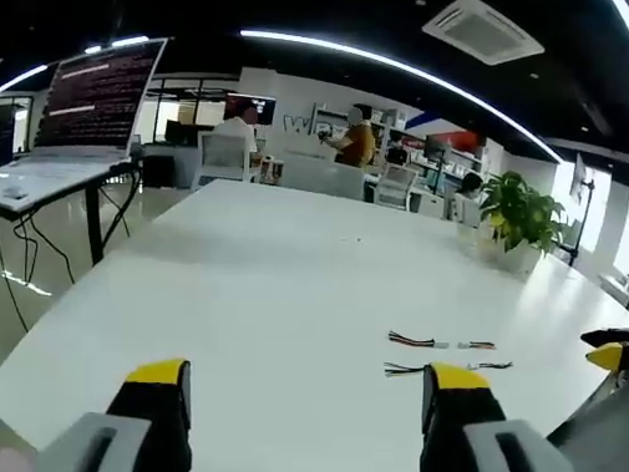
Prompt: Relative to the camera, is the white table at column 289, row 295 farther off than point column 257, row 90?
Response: no

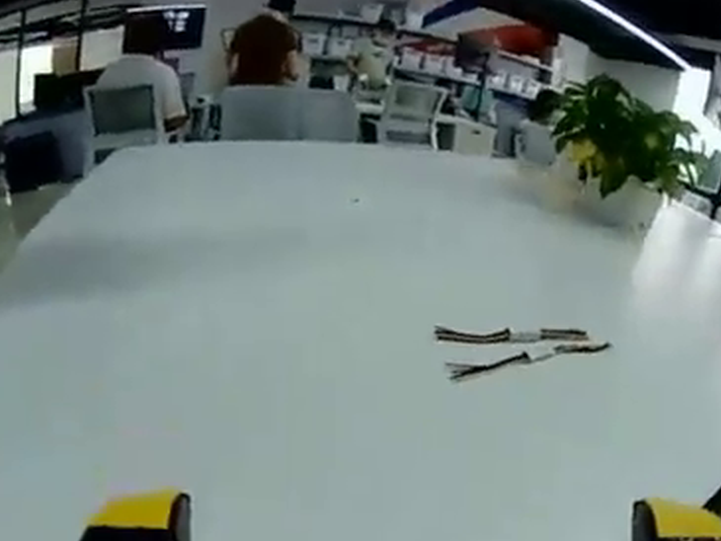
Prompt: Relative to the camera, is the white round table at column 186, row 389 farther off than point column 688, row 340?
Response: no

